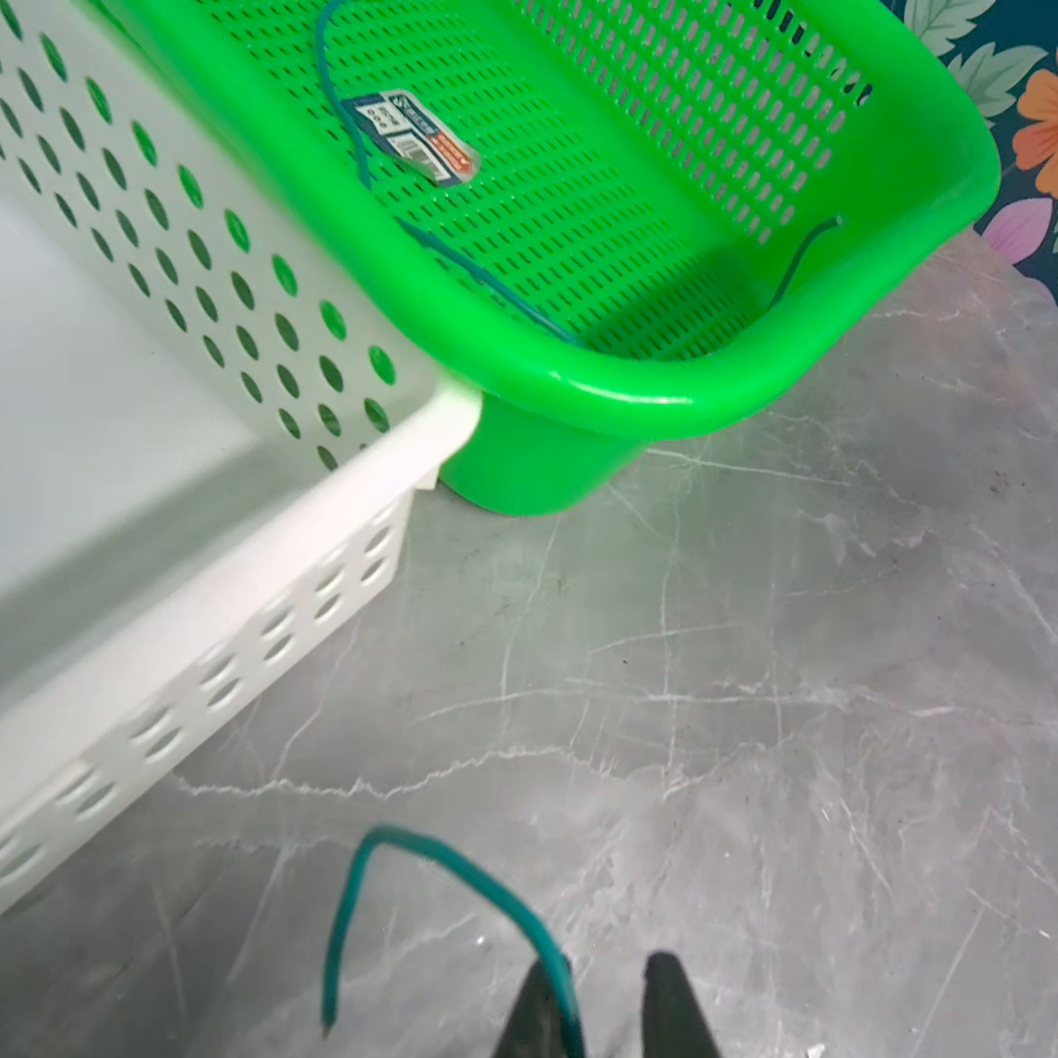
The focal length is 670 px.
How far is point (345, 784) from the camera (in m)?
0.177
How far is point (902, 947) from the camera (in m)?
0.210
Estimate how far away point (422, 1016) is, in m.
0.160
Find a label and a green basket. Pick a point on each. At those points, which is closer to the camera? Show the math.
Label: pixel (403, 128), depth ~ 29.2 cm
Green basket: pixel (678, 132), depth ~ 32.6 cm
Comparison: 29.2 < 32.6
Closer to the camera: label
